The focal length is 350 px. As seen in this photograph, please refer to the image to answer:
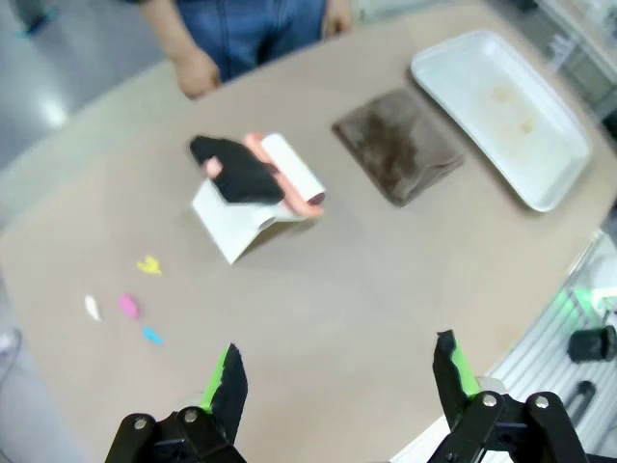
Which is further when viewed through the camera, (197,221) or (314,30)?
(314,30)

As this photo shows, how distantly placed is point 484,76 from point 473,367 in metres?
0.55

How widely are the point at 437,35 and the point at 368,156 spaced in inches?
15.30

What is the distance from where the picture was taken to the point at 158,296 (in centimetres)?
41.5

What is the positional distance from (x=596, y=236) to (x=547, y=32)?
268.0cm

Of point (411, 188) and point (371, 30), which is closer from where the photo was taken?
point (411, 188)

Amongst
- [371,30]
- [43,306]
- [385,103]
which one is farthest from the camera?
[371,30]

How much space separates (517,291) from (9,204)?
197.3 cm

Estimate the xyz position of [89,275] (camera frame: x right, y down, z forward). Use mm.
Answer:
(-300, 52, 411)

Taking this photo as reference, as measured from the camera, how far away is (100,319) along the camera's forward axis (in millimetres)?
395

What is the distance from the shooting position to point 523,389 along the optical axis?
1.857 feet

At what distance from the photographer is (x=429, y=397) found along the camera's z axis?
41.4 centimetres

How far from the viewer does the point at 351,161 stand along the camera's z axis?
1.657 ft

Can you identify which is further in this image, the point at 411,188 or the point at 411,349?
the point at 411,188

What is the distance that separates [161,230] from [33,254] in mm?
218

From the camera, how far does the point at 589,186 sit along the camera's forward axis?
56.0 centimetres

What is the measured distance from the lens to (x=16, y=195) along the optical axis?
1281mm

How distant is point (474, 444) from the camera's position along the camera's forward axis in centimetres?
7.1

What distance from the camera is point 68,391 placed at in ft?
1.17

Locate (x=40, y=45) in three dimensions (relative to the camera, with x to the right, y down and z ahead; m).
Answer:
(-1.827, -1.301, 1.612)

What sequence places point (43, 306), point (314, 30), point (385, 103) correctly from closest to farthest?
point (43, 306) → point (385, 103) → point (314, 30)

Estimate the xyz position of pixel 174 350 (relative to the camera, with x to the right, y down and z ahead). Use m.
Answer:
(-0.167, 0.141, 0.397)

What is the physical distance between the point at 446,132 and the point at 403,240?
21.9cm
